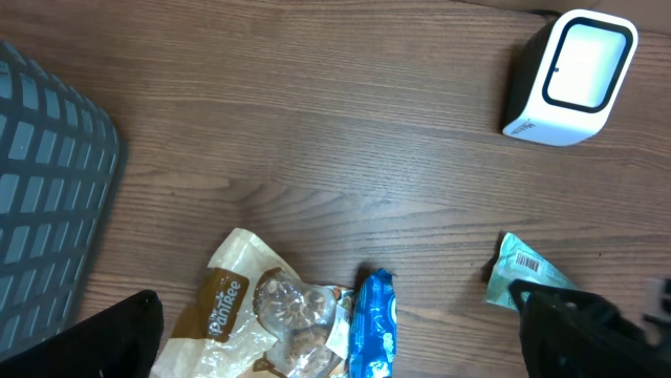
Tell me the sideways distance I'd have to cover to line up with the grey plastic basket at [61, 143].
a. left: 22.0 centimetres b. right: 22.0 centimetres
a

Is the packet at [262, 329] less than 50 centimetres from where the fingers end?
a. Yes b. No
a

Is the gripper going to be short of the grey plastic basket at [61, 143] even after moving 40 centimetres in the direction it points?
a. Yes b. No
b

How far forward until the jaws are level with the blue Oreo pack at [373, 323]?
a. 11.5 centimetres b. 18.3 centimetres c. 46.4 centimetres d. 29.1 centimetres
b

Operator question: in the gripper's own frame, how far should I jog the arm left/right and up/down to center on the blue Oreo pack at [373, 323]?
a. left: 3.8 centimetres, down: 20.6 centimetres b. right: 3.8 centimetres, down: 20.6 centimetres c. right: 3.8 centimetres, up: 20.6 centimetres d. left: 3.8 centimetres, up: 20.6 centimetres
b

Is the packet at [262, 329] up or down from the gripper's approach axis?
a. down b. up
a

